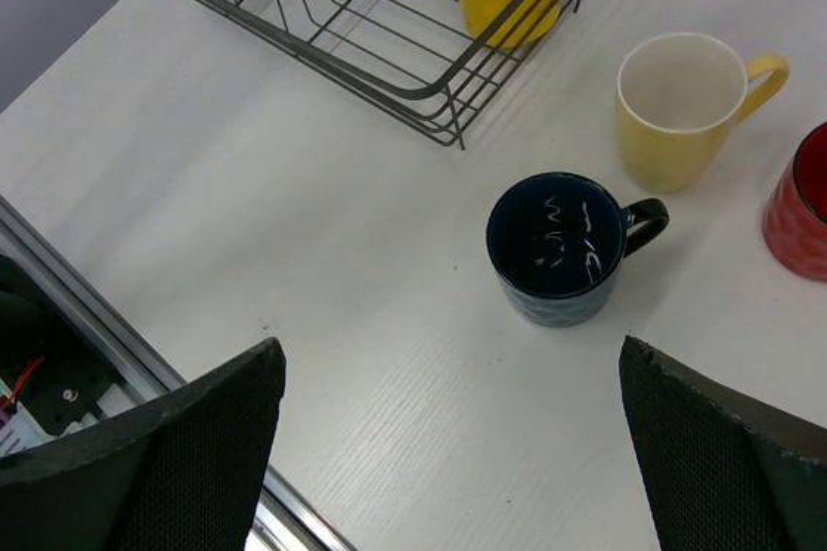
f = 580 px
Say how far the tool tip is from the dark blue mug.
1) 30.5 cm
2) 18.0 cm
1
